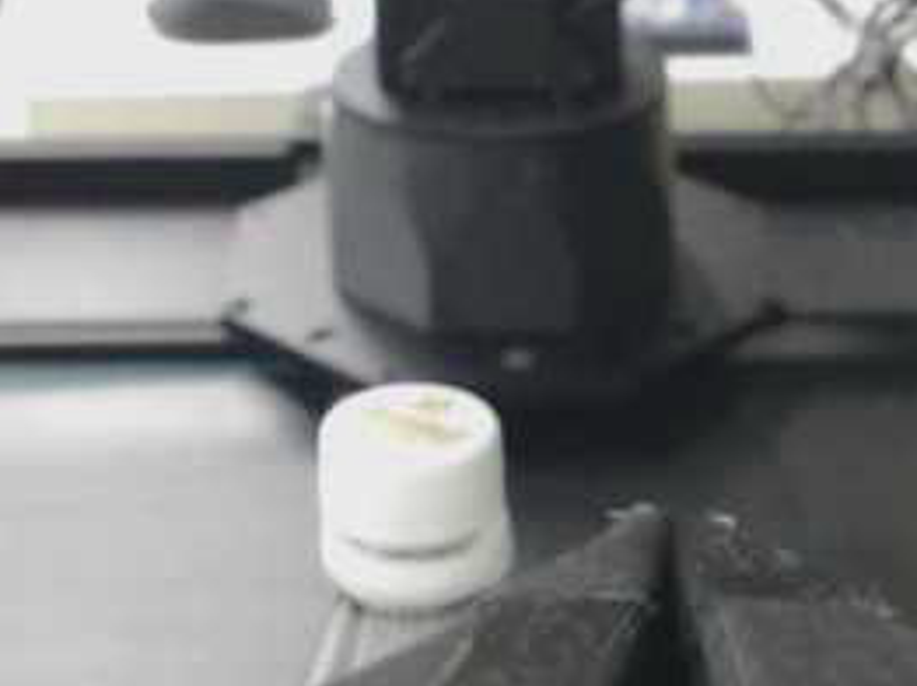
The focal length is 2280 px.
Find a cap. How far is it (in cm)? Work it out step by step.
Pixel: (414, 477)
Opposite edges: (405, 382), (420, 609)
Span in the image = √((420 − 405)² + (609 − 382)²) = 227 px
Actual span ≈ 3.9 cm
Depth = focal length × actual span / span in the image = 2280 × 3.9 / 227 = 39.2 cm
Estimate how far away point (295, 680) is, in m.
0.64
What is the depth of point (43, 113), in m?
1.05
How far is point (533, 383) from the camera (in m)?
0.73
